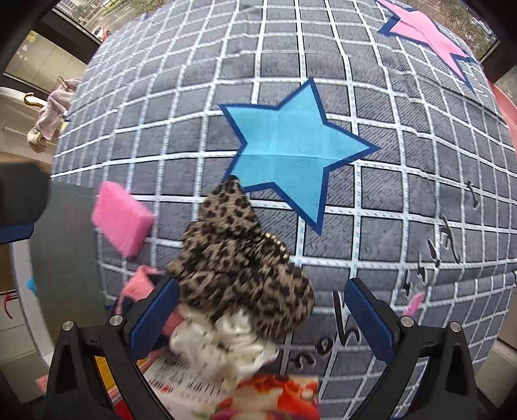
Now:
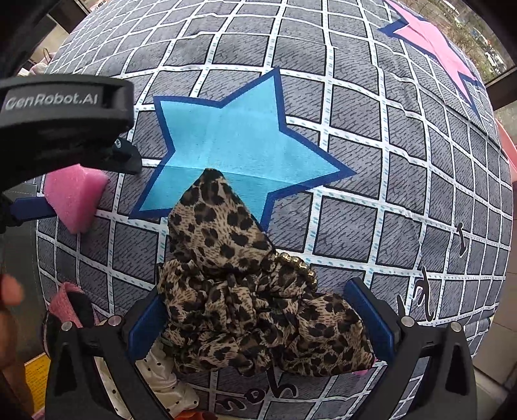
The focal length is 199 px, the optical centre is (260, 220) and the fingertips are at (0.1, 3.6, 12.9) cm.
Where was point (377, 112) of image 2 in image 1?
[388, 102]
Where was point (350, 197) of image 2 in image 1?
[380, 165]
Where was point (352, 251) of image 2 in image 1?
[389, 204]
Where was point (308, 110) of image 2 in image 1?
[340, 107]
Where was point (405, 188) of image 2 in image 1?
[418, 155]
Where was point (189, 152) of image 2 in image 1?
[259, 144]
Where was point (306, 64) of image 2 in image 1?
[331, 72]
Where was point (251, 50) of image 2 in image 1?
[288, 65]
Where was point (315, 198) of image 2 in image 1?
[356, 168]
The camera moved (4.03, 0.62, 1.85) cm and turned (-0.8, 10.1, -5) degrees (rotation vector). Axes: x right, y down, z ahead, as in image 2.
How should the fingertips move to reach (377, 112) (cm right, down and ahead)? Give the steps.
In image 1: (388, 102)
Lens distortion: too large to triangulate
Estimated depth ≈ 11.7 cm
Right of the camera ≈ 9.0 cm
Down from the camera ≈ -8.3 cm
From the fingertips = (right, down, depth) - fingertips = (9.0, -8.3, 11.7) - (0.1, 3.6, 12.9) = (8.9, -11.9, -1.2) cm
Between the fingers? no
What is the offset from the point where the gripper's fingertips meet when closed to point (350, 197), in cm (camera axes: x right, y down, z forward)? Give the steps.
In image 1: (380, 165)
Lens distortion: too large to triangulate
Estimated depth ≈ 11.9 cm
Right of the camera ≈ 5.8 cm
Down from the camera ≈ -1.5 cm
From the fingertips = (right, down, depth) - fingertips = (5.8, -1.5, 11.9) - (0.1, 3.6, 12.9) = (5.7, -5.1, -1.0) cm
Between the fingers? no
